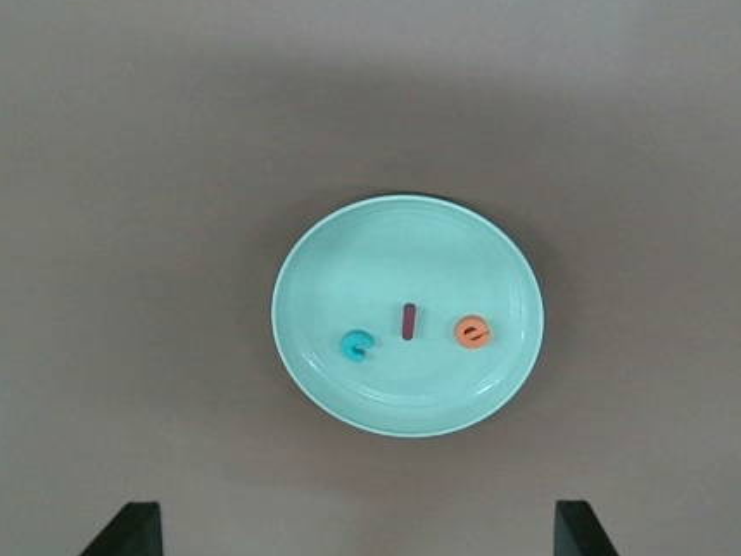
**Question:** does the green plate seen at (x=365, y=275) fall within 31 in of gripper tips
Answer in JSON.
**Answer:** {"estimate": true}

